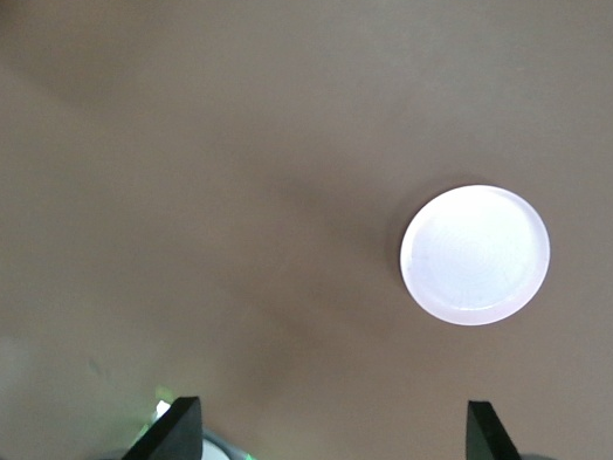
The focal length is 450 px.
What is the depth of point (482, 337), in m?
0.621
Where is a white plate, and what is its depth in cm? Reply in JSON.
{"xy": [475, 247], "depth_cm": 57.8}
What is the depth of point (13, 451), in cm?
72.5
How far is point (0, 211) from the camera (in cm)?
60.5
